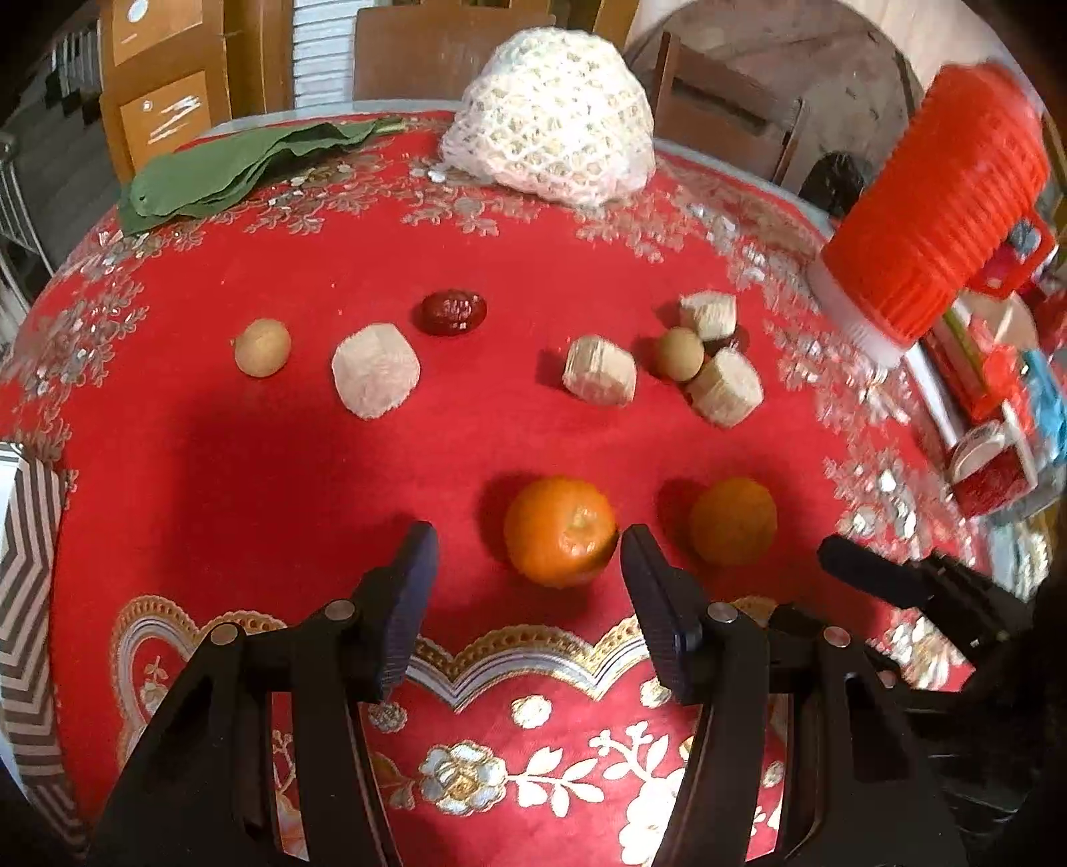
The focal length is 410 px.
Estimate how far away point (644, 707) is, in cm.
11.3
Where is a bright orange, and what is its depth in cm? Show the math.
Pixel: (561, 534)
Endpoints: (505, 542), (615, 520)
Size in pixels = sqrt((615 - 505)**2 + (542 - 520)**2) = 112 px
Real size ~ 3.3 cm
Depth = focal length * real size / size in pixels = 410 * 3.3 / 112 = 12.1 cm
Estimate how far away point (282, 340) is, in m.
0.137
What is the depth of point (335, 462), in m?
0.136
